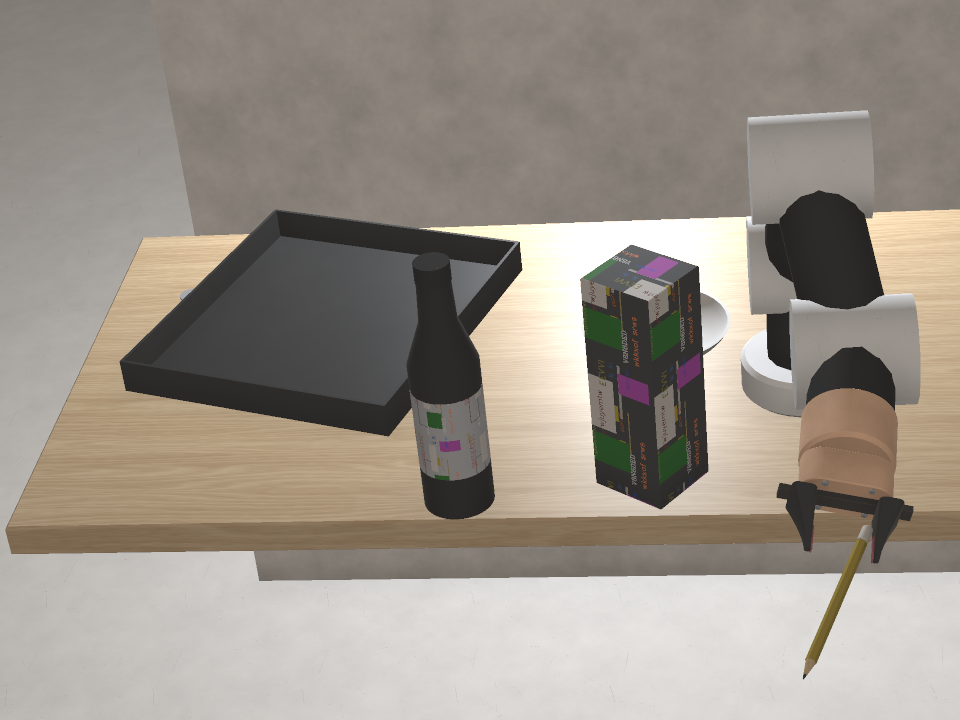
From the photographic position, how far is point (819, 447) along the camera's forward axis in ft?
5.191

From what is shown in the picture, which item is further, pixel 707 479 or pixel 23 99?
pixel 23 99

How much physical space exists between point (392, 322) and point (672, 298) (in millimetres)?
444

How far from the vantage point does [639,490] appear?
180.7 centimetres

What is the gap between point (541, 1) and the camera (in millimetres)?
2345

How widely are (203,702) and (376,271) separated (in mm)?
705

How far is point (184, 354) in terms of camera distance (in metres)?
2.079

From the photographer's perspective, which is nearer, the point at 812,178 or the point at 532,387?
the point at 812,178

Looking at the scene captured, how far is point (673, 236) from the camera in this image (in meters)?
2.191

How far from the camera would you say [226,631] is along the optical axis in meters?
2.733

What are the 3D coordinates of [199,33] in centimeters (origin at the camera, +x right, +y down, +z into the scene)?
(-31.1, -36.1, 240.6)

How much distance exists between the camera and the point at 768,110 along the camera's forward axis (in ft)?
7.832

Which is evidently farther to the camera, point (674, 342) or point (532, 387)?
point (532, 387)

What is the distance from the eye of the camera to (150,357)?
81.31 inches

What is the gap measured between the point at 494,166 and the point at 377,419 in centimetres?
60.7

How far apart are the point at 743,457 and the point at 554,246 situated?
0.424m

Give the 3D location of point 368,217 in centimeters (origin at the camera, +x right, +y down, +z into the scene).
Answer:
(-12.9, -16.5, 251.0)
